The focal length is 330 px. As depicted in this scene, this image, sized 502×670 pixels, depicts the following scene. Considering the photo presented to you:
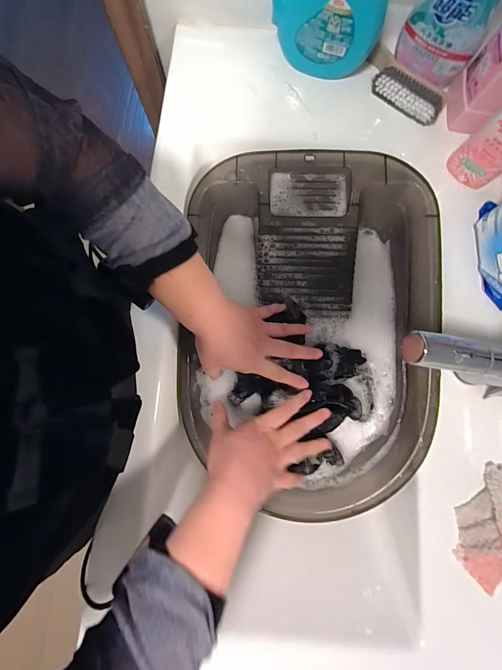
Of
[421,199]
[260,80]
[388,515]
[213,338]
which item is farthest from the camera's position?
[388,515]

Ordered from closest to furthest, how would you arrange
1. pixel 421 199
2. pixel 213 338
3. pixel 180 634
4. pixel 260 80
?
pixel 180 634 < pixel 213 338 < pixel 421 199 < pixel 260 80

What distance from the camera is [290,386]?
0.44m

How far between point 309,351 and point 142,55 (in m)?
0.55

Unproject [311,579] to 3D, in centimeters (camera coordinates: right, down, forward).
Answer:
(7.7, 30.1, 48.0)

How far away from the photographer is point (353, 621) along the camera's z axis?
17.01 inches

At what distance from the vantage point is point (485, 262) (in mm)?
419

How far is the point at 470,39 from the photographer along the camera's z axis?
361 millimetres

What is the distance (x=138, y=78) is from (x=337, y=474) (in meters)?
0.71

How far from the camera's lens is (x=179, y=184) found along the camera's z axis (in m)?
0.46

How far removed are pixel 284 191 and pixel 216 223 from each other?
0.381 ft

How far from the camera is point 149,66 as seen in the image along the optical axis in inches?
19.64

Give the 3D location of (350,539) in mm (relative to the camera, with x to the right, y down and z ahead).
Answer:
(138, 274, 516)

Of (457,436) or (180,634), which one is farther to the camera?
(457,436)

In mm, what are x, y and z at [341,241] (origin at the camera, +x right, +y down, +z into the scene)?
(124, -133, 439)

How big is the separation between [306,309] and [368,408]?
0.16 meters

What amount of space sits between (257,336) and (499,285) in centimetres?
32.0

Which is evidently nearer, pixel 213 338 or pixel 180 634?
pixel 180 634

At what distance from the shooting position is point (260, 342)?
410 mm

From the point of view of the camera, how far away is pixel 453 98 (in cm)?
45.3

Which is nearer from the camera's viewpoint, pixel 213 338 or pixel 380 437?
pixel 213 338

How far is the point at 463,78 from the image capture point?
0.41 meters

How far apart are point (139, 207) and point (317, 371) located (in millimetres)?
329
